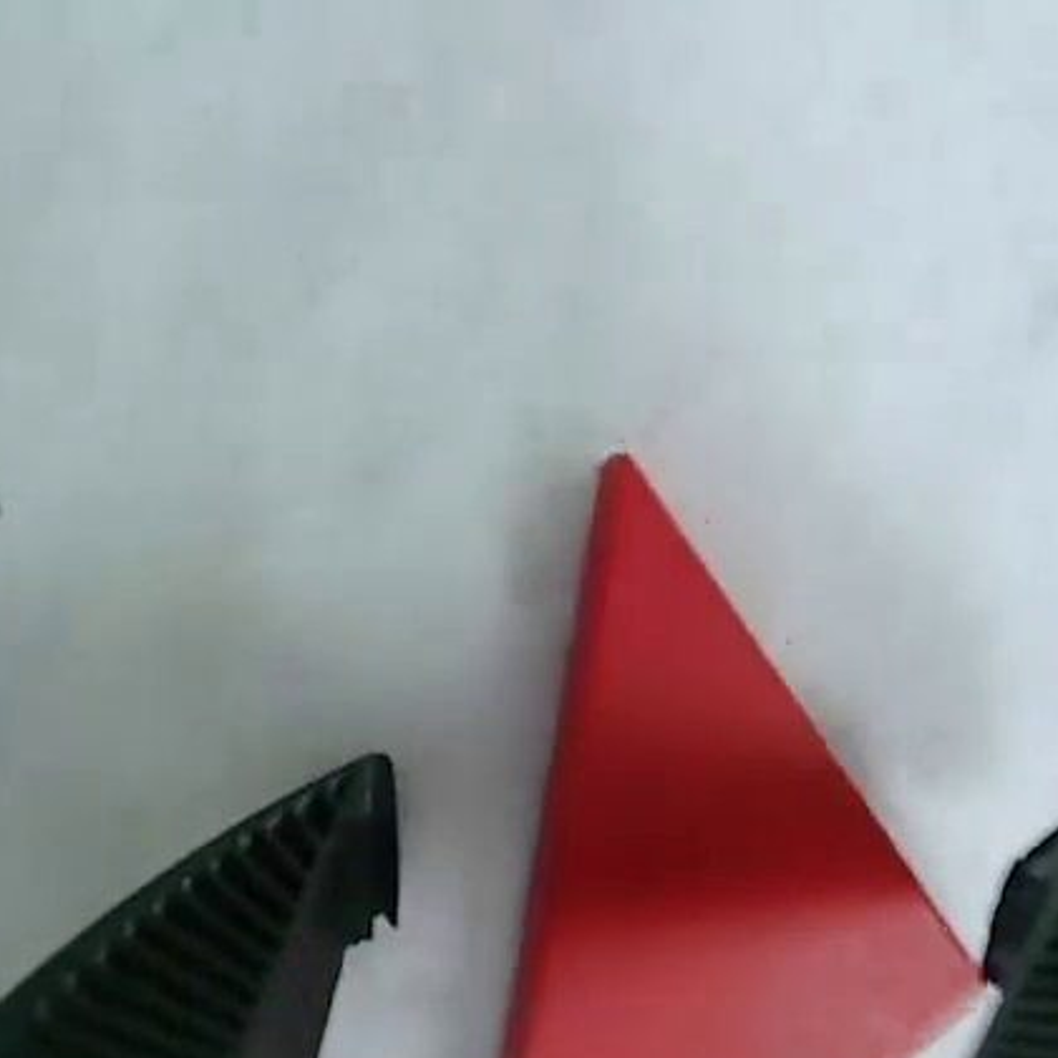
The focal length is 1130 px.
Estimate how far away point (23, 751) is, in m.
0.133
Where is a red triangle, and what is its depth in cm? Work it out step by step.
Pixel: (688, 968)
Endpoints: (543, 831), (924, 892)
Apparent size = √((924 − 543)² + (892 − 831)²) = 386 px
True size ≈ 5.0 cm
Distance from the camera = focal length × true size / apparent size = 1130 × 5.0 / 386 = 14.6 cm
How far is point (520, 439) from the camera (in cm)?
13.7
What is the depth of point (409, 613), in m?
0.137
